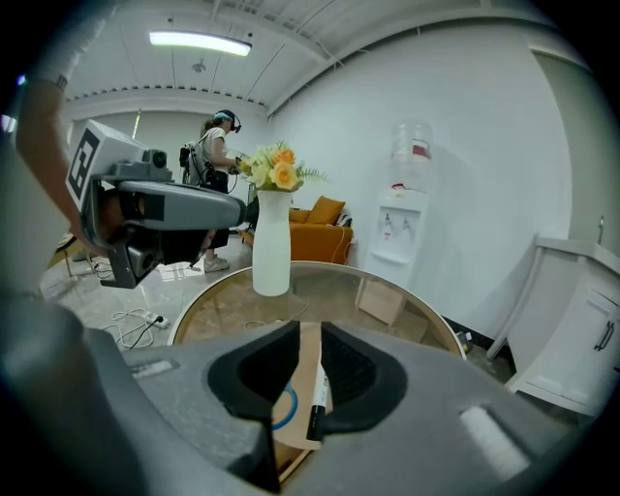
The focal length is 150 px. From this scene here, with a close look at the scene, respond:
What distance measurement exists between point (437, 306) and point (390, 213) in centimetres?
77.2

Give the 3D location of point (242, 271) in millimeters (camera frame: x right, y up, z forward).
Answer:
(-217, -72, 424)

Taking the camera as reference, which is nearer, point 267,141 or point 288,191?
point 288,191

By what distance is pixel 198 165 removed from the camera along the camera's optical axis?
99.1 centimetres

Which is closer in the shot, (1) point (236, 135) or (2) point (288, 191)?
(2) point (288, 191)

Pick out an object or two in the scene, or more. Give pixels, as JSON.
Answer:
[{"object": "white marker", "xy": [319, 392]}]

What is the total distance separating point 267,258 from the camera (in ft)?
1.019

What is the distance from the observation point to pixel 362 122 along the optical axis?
1.152 meters

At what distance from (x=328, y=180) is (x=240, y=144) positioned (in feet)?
8.007

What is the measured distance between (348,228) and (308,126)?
1696 mm

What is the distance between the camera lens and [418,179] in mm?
721

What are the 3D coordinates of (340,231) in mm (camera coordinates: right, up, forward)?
(245, 153, 1269)

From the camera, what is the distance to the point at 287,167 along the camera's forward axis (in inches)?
8.34

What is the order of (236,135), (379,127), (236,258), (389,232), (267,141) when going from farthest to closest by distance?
(267,141) > (236,135) > (236,258) > (379,127) > (389,232)

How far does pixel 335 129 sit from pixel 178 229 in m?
1.955

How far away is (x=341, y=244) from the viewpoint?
1321 mm

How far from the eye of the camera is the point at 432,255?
2.809 ft

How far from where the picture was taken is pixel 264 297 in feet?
1.099
